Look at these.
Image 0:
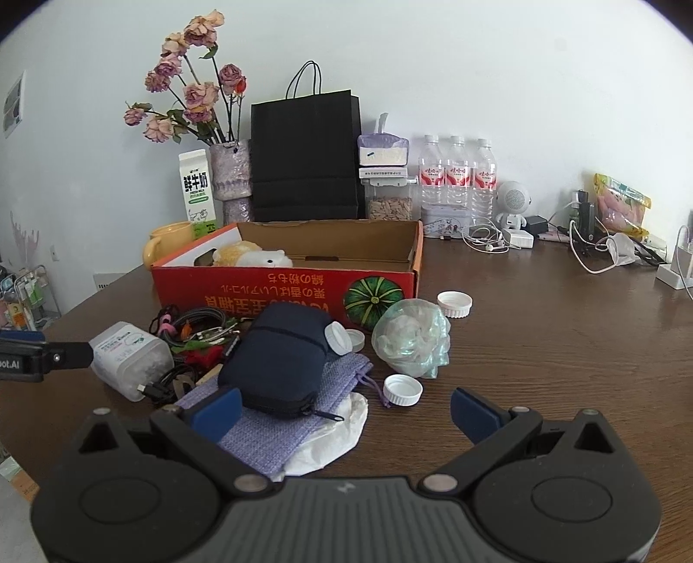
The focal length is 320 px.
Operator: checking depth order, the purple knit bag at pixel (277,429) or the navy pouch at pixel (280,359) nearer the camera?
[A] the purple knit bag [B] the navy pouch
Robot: A
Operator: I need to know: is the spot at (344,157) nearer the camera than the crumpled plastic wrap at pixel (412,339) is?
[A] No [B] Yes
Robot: A
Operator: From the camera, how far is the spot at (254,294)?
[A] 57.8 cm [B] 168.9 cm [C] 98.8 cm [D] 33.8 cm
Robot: D
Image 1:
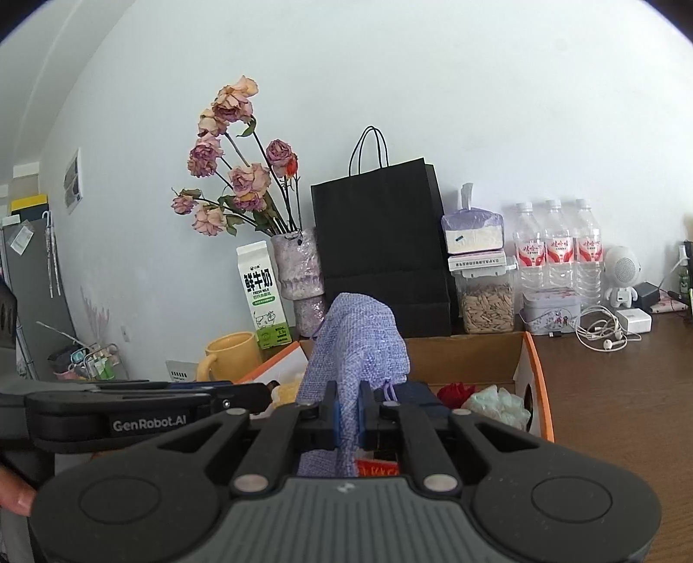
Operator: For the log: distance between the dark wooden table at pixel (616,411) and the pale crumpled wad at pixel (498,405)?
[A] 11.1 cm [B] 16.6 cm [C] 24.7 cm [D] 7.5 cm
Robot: B
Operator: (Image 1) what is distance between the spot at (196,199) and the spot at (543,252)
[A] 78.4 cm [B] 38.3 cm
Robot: A
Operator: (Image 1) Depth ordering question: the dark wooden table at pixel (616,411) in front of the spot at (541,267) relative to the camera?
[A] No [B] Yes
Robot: B
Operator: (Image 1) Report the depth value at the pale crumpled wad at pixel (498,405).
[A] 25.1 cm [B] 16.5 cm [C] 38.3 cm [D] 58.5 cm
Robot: A
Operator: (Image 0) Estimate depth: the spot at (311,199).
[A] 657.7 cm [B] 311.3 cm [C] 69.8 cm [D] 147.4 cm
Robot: C
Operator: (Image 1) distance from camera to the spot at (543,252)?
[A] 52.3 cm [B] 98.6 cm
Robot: A
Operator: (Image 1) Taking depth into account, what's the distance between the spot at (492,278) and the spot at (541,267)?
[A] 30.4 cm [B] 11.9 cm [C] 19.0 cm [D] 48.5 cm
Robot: B
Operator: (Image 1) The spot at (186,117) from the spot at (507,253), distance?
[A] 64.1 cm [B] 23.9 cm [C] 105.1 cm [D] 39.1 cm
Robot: C
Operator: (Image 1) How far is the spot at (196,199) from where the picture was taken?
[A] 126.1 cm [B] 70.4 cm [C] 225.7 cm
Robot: B
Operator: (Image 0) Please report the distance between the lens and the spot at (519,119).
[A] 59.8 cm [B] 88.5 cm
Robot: A
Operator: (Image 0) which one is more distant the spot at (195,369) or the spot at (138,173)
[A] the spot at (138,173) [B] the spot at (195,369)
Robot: A
